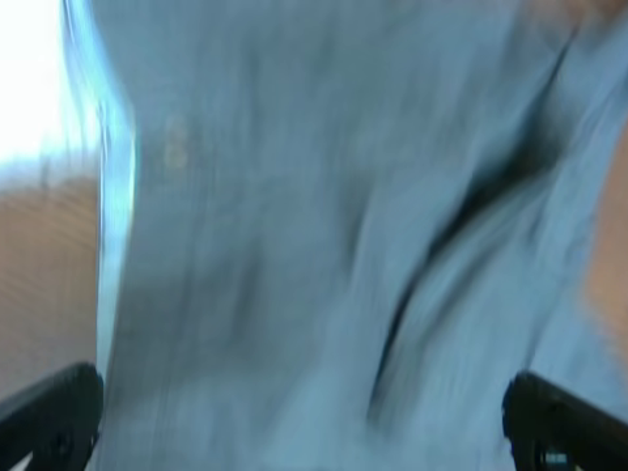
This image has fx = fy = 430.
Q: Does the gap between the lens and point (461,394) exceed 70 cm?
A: no
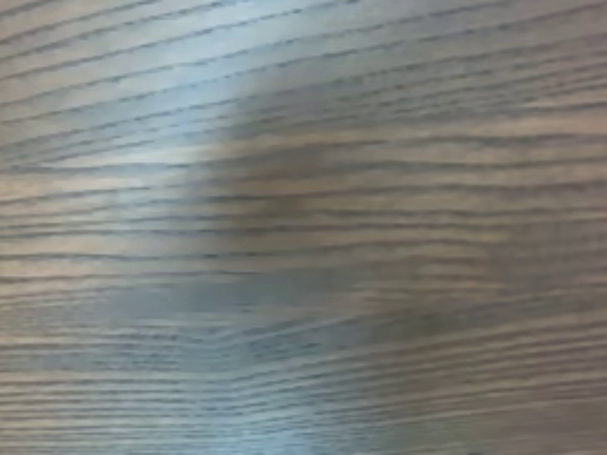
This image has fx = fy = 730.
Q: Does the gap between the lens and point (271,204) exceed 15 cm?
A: yes
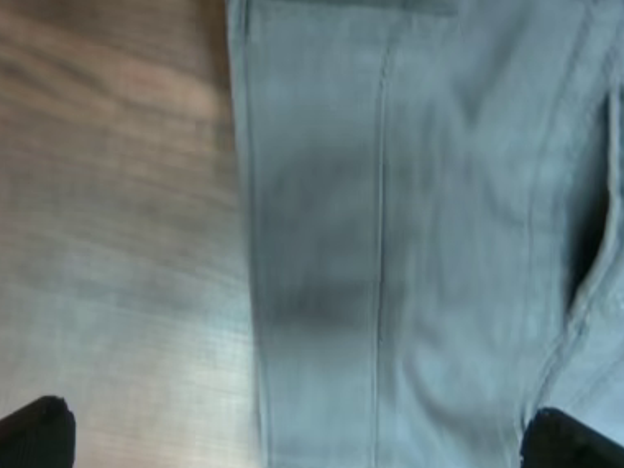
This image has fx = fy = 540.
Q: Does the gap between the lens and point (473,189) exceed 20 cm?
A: no
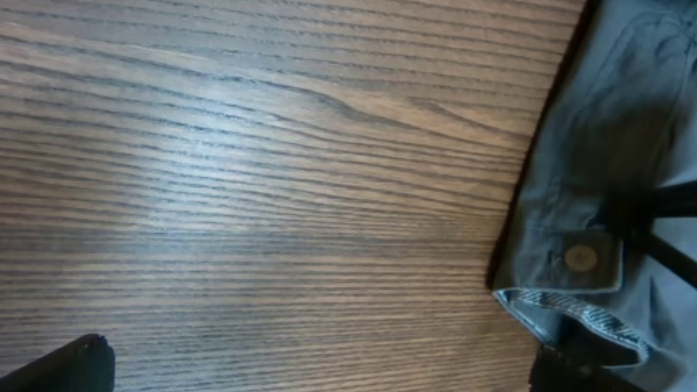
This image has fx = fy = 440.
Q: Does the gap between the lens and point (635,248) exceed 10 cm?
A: yes
